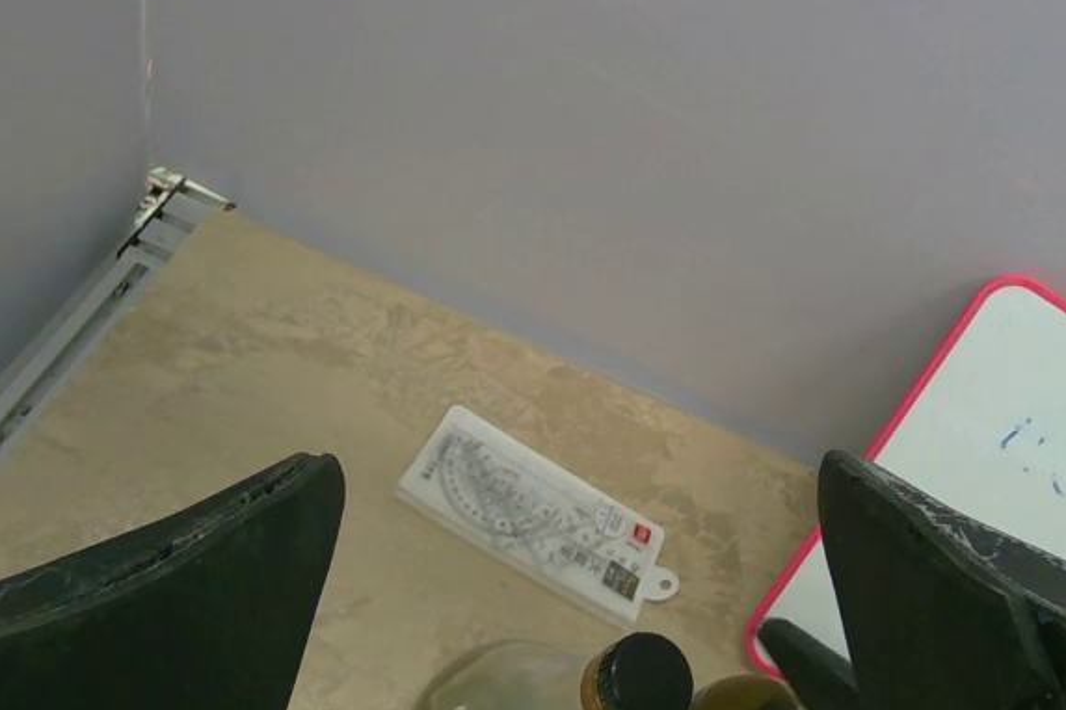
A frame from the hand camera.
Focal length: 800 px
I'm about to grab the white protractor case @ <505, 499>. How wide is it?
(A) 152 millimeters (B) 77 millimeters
B

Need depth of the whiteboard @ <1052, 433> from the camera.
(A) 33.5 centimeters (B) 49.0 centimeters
B

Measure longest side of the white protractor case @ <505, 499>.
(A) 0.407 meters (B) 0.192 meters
B

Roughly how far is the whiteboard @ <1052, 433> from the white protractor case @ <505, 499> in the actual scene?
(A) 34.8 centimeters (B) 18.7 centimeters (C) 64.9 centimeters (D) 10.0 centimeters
A

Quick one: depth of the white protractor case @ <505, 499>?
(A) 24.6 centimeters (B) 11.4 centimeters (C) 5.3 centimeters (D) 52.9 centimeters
D

